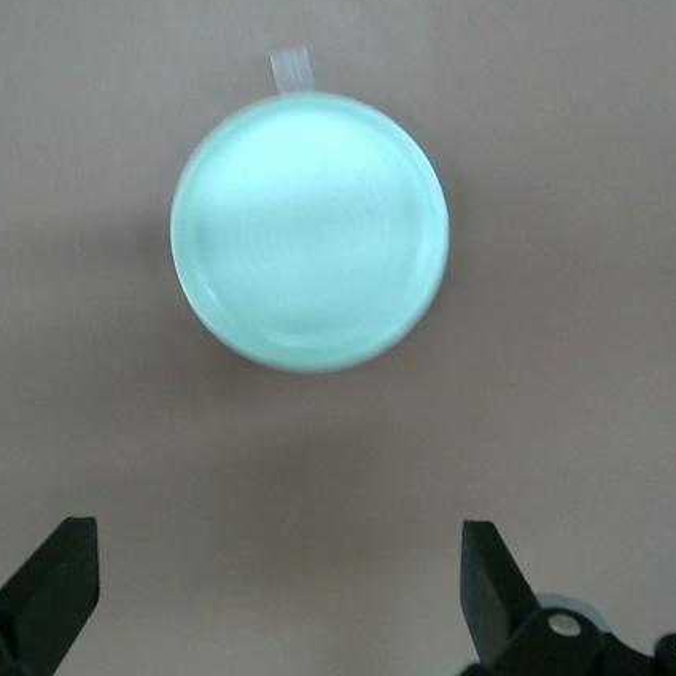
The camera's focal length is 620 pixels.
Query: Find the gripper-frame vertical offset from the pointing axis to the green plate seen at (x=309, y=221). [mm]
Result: up by 93
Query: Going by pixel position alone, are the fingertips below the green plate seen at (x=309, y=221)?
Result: yes
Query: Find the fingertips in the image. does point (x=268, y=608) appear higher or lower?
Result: lower
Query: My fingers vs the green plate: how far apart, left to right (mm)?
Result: right by 3
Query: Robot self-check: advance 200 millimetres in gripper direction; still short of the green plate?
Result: yes
